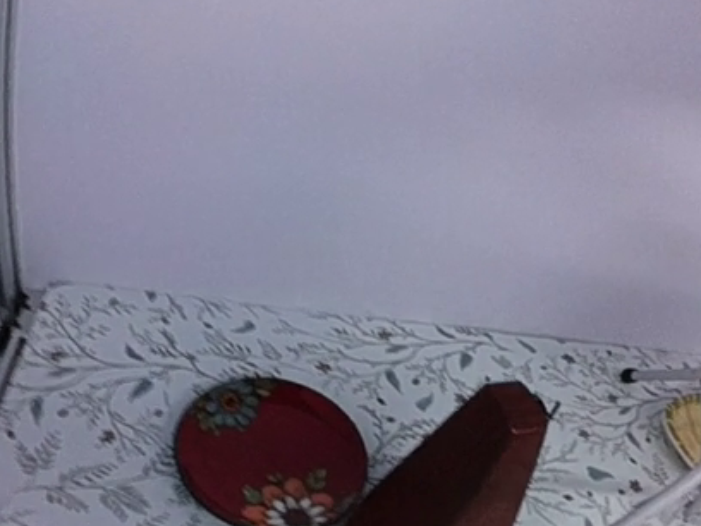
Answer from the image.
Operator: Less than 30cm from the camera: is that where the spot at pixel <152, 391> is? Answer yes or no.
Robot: No.
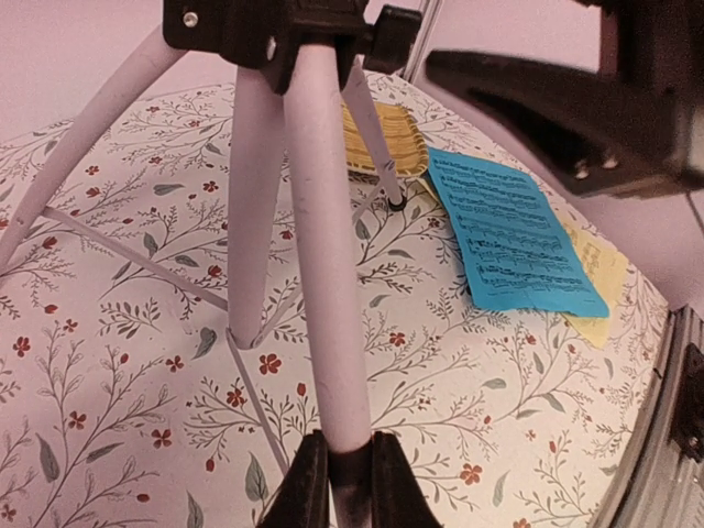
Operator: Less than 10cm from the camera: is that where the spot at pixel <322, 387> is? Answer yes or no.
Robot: Yes.
